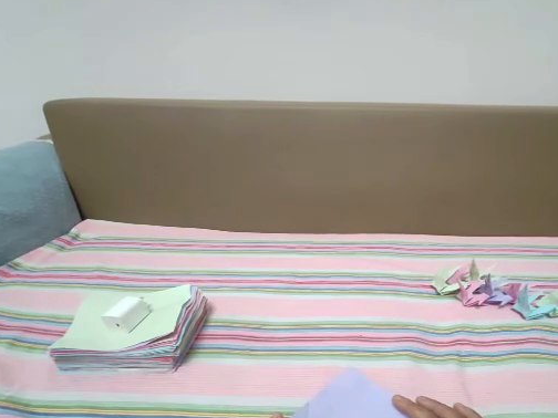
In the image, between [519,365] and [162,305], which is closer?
[519,365]

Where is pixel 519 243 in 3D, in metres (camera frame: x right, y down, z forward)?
(0.586, 0.104, 0.786)

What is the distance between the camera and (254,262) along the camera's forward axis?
70.1 centimetres

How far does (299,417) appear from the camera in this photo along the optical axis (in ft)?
0.997

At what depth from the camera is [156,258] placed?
2.400 feet

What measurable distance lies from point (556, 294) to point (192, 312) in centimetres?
53.0

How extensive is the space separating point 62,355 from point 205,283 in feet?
0.847

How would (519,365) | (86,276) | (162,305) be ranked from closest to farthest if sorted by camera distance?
(519,365) < (162,305) < (86,276)

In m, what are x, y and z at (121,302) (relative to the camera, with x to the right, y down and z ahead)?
(-0.199, 0.161, 0.464)

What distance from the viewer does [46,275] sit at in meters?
0.700

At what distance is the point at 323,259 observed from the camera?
0.706 metres

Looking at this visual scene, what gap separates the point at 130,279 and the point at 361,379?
48.9 centimetres

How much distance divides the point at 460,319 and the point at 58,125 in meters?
0.976

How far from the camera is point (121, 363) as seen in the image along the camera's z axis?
1.363ft

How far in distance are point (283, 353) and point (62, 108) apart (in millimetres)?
835

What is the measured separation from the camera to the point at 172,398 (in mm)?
361

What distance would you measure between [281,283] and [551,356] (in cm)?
42.7

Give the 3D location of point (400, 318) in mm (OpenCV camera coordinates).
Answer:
(185, 220, 492)

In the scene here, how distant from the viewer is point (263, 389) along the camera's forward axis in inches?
14.02

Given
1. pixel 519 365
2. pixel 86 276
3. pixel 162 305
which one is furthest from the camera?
pixel 86 276

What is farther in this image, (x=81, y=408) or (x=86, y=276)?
(x=86, y=276)

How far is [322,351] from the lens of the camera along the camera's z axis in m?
0.422
